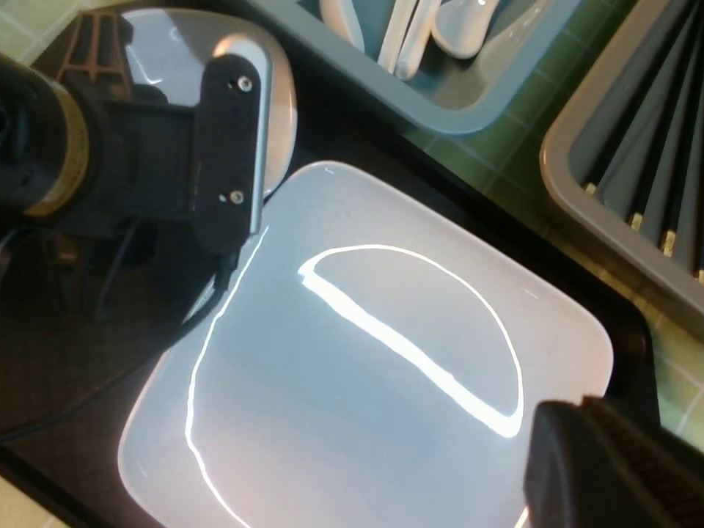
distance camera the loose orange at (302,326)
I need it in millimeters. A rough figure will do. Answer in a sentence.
This photo doesn't show any loose orange.
